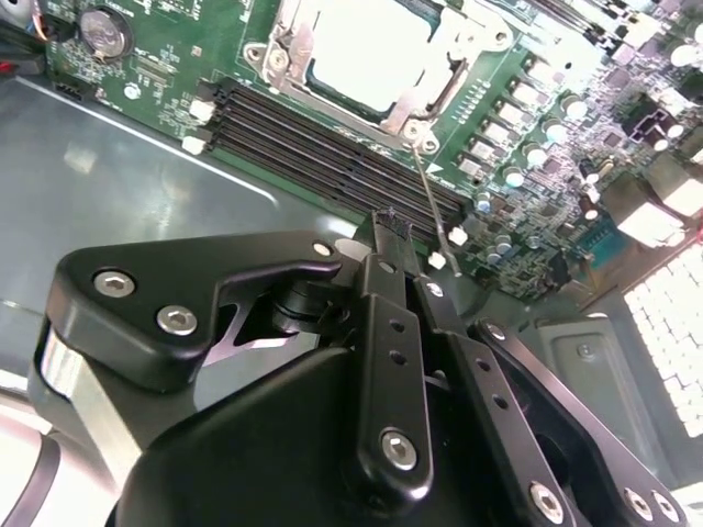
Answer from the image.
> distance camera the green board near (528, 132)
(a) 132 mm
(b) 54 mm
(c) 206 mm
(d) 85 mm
(c)
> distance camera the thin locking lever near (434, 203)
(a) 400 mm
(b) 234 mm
(b)
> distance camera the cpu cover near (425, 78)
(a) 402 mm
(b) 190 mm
(b)
